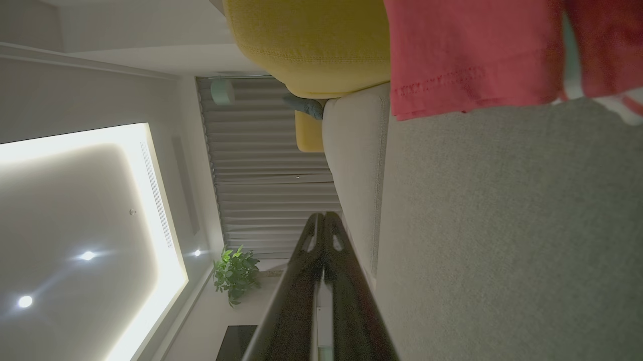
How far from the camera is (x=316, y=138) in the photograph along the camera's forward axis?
2.827 m

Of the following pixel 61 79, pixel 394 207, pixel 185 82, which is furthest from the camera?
pixel 185 82

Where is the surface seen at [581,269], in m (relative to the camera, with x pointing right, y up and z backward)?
(0.121, -0.032, -0.111)

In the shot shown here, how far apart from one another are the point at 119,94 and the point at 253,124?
1.615 meters

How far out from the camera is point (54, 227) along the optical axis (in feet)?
6.241

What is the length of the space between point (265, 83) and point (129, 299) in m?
3.161

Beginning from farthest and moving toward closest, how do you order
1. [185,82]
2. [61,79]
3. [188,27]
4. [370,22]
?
[185,82] → [61,79] → [188,27] → [370,22]

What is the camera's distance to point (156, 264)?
124.96 inches

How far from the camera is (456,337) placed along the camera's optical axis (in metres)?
0.206

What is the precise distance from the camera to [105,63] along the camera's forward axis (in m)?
2.149

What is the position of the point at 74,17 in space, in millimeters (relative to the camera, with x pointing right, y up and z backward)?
(-1700, 1266, -1582)

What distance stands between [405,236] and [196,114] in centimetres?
395.7

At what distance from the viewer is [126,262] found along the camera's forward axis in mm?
2672

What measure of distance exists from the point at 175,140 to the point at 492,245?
3980mm

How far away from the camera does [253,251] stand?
172.73 inches

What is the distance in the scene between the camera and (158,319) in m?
3.033

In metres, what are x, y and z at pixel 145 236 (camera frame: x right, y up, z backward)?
(-2.131, -0.438, -2.960)

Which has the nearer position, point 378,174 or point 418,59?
point 418,59

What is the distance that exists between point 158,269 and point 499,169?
3.877 meters

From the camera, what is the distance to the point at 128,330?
2.653 m

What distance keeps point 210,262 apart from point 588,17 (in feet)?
16.046

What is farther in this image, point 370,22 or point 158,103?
point 158,103

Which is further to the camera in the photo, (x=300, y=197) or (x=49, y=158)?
(x=300, y=197)
